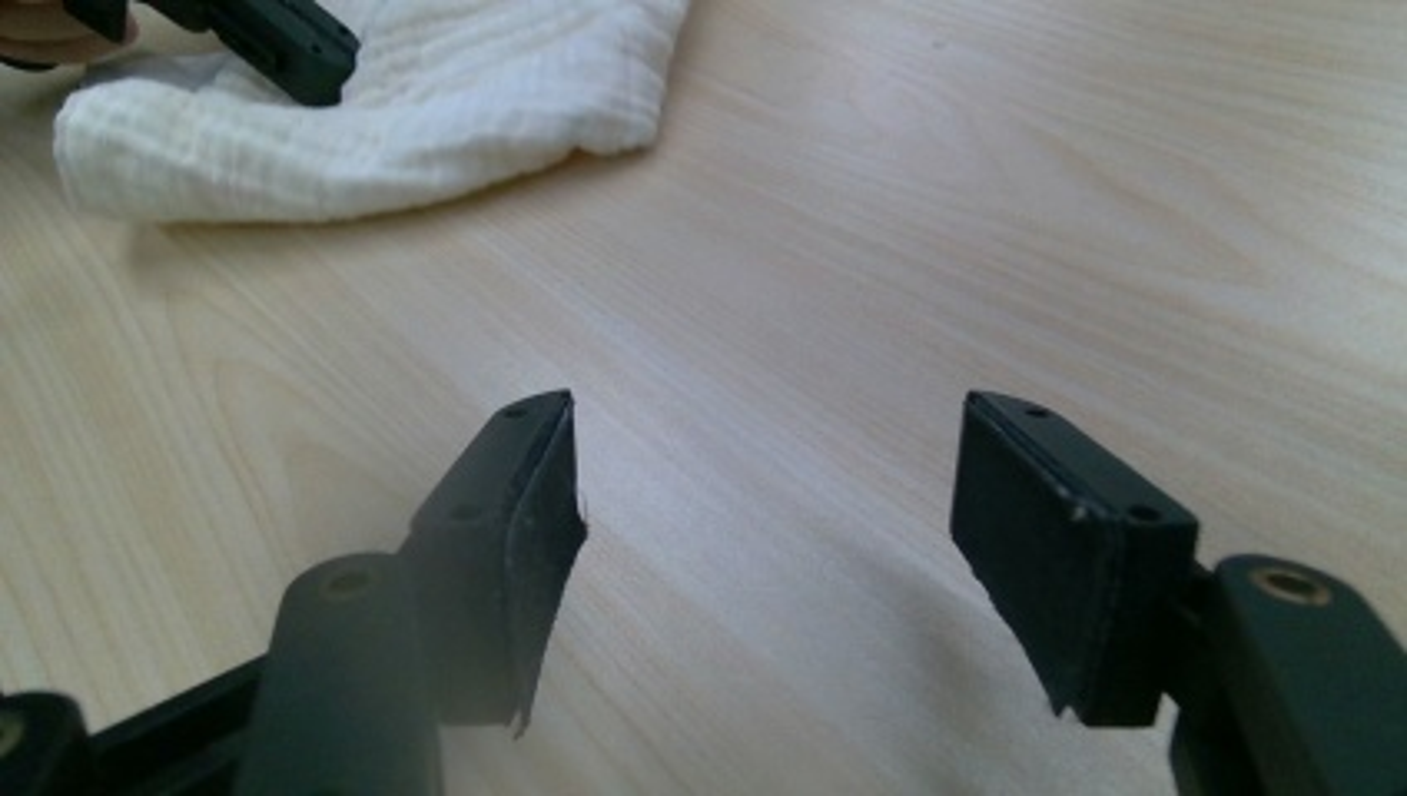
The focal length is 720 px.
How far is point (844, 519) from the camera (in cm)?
13.9
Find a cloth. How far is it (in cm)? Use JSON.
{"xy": [433, 84], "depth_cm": 23.3}
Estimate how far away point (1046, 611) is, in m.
0.079
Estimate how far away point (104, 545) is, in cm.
16.3
